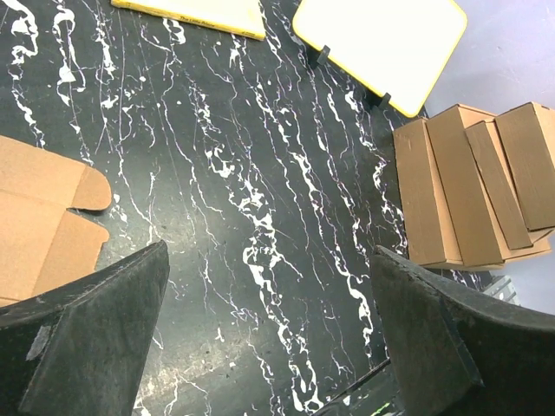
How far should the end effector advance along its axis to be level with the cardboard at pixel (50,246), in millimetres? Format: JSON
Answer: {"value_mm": 91}
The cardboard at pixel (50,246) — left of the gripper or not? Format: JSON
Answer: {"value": true}
